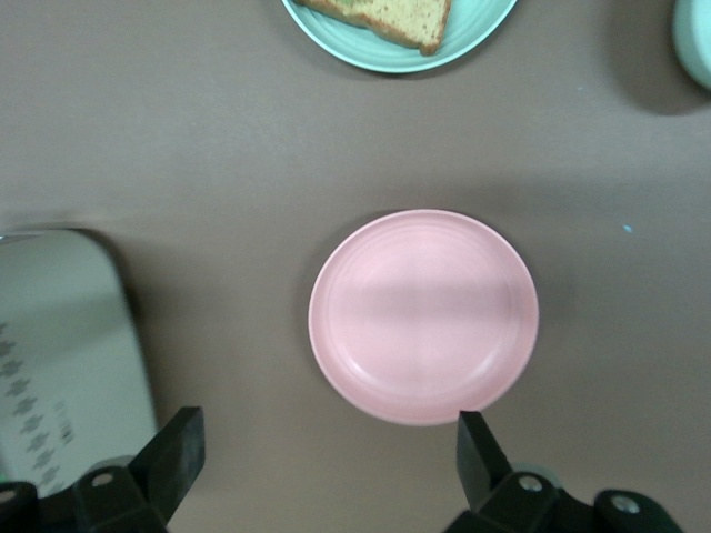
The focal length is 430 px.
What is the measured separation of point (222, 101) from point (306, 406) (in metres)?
0.29

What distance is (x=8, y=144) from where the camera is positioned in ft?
1.22

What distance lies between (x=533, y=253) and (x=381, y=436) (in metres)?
0.23

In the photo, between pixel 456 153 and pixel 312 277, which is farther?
pixel 312 277

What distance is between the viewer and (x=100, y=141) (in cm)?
36.8

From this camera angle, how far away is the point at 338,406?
1.396ft

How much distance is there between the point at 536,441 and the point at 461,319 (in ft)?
0.50

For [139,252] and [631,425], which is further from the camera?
[631,425]

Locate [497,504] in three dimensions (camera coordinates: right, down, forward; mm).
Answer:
(31, 52, 96)

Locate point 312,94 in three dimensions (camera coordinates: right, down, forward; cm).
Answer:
(-3.8, -14.5, 35.3)

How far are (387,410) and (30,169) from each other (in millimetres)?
387

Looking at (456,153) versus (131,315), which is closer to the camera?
(456,153)

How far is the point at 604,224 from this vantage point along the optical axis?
37.1 centimetres

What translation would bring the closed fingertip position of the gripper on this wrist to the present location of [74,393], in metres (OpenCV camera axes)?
(-0.197, 0.027, 0.148)

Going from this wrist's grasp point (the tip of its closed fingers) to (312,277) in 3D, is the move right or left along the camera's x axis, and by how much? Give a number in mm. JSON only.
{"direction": "left", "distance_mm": 32}

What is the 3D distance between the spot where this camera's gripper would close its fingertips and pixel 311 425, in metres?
0.29

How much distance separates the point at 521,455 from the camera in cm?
43.1

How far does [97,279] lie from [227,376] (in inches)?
5.78

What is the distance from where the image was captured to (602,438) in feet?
1.39

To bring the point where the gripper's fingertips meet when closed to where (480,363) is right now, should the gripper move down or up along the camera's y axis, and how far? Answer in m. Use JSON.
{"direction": "down", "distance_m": 0.024}

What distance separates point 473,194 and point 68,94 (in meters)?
0.35

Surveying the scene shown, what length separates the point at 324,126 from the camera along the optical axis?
0.36 metres

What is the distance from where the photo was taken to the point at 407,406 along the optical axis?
1.343 ft

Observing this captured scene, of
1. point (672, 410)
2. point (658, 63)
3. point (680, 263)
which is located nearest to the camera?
point (658, 63)

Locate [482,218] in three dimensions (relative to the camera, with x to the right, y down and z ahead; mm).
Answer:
(108, -46, 374)

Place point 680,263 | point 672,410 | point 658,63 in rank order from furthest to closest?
1. point 672,410
2. point 680,263
3. point 658,63

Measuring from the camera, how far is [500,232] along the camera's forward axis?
1.237 ft
